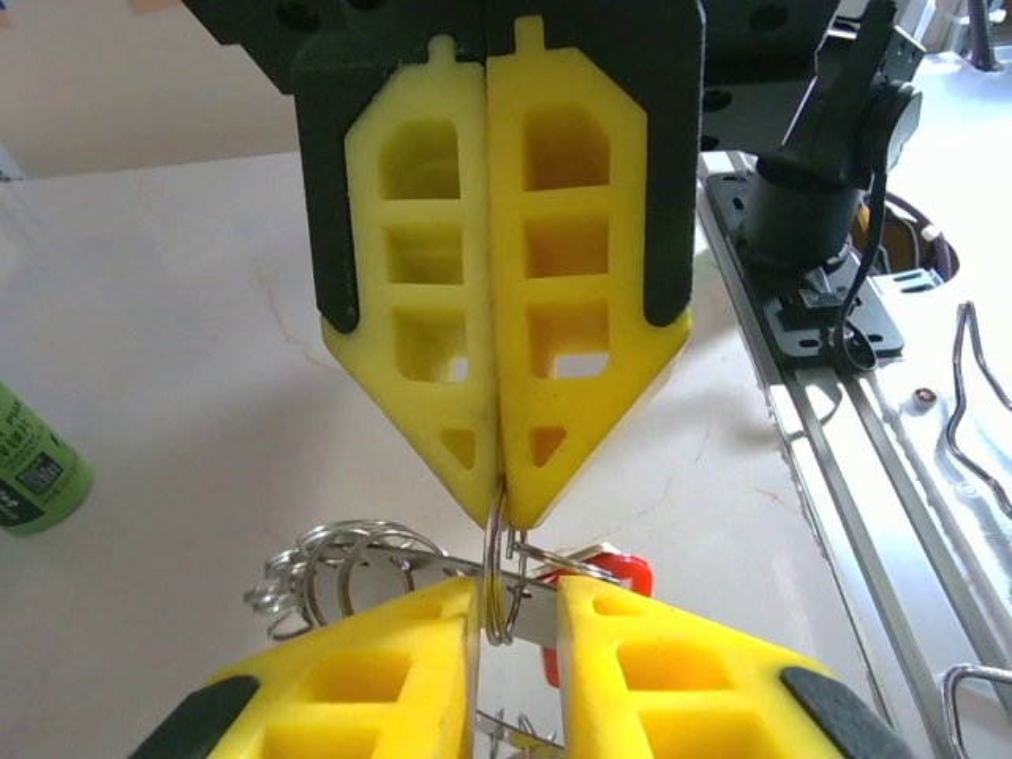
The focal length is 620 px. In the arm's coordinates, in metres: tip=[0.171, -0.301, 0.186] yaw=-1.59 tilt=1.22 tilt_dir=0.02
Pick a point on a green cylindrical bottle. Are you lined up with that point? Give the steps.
Green cylindrical bottle: pixel (43, 475)
Spot straight below the gripper: below the picture
Gap right in the picture ≈ -0.256 m
Gap up in the picture ≈ 0.144 m
Picture right, in the arm's axes = (cos(yaw), sin(yaw)) = (cos(-1.59), sin(-1.59)) = (-0.019, -1.000)
Picture up, in the arm's axes = (-sin(yaw), cos(yaw)) = (1.000, -0.019)
Move = gap right × picture right + gap up × picture up = -0.256 × (-0.019, -1.000) + 0.144 × (1.000, -0.019) = (0.149, 0.253) m
Target = tip + move = (0.171, -0.301) + (0.149, 0.253) = (0.320, -0.048) m
Length of the move = √(0.149² + 0.253²) = 0.294 m
Lined up (within 0.02 m)? 0.294 ≥ 0.02, so no
